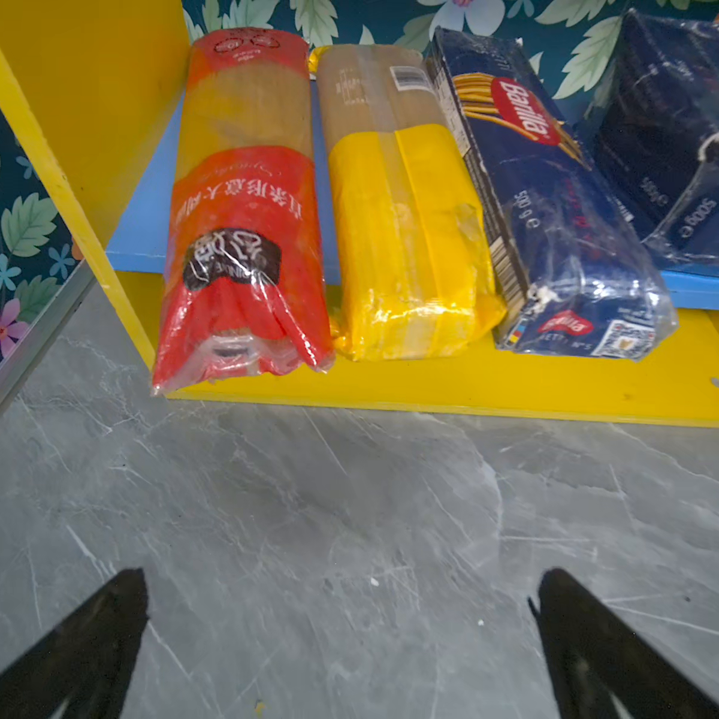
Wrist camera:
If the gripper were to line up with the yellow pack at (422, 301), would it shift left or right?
right
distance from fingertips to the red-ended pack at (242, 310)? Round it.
approx. 4 in
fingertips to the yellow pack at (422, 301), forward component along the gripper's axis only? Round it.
approx. 4 in
